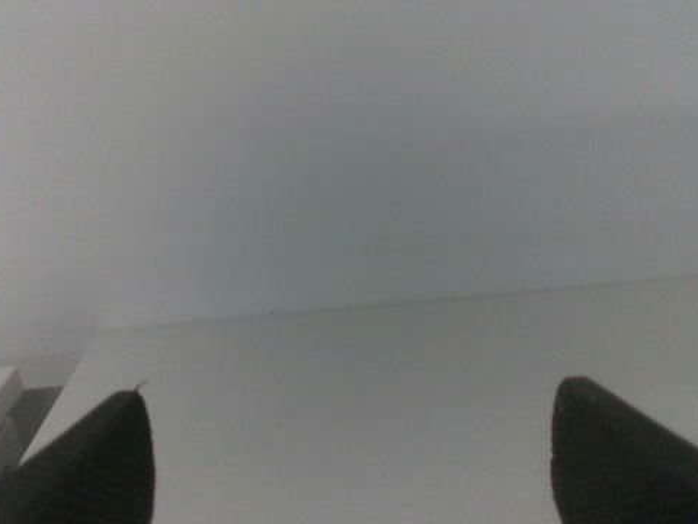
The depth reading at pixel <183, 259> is 64 cm.
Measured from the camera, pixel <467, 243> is 65 cm away.
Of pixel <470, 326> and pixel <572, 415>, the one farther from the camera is pixel <470, 326>.
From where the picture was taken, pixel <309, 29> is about 57 cm away.
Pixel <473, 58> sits 58 cm from the camera.
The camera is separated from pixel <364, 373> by 55 cm.
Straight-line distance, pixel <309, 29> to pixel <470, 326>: 30 cm.
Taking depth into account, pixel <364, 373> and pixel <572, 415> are 45 cm apart.
